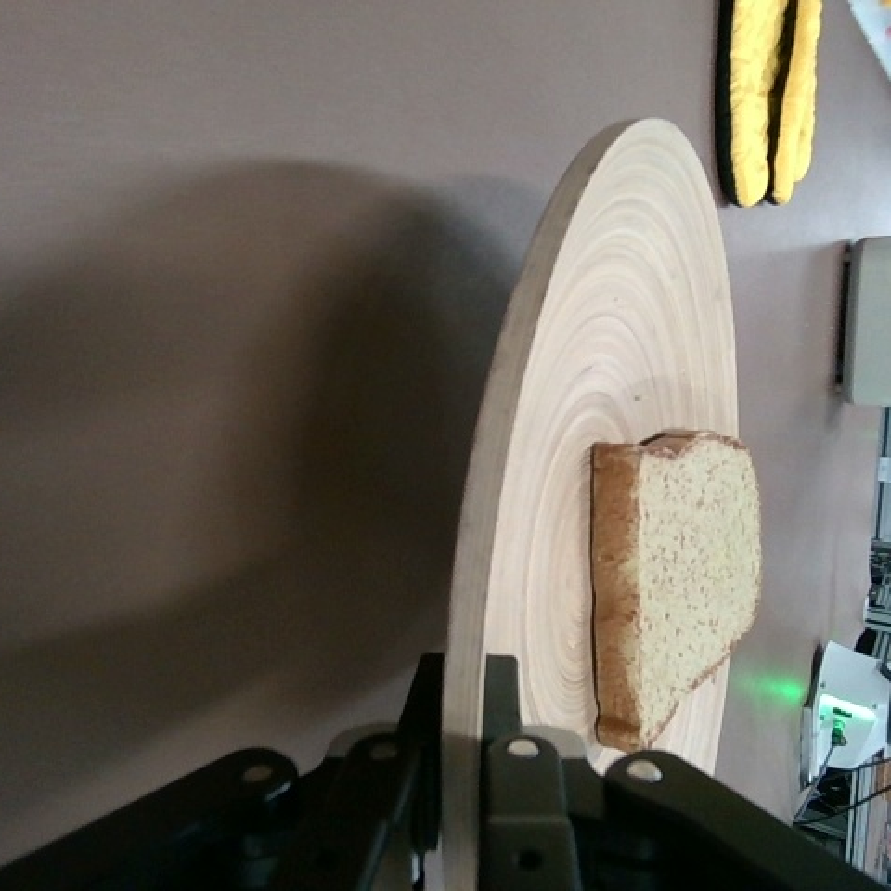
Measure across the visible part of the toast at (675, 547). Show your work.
Real size ≈ 10.8 cm
Edges: (673, 433), (678, 706)
Apparent size = √((678 - 673)² + (706 - 433)²) = 273 px
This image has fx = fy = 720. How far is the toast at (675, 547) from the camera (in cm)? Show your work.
Distance from the camera = focal length × real size / apparent size = 720 × 10.8 / 273 = 28.5 cm
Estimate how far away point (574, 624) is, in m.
0.246
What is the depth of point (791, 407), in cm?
81.5
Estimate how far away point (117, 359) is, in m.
0.171
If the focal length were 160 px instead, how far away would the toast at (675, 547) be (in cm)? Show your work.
Distance from the camera = focal length × real size / apparent size = 160 × 10.8 / 273 = 6.3 cm
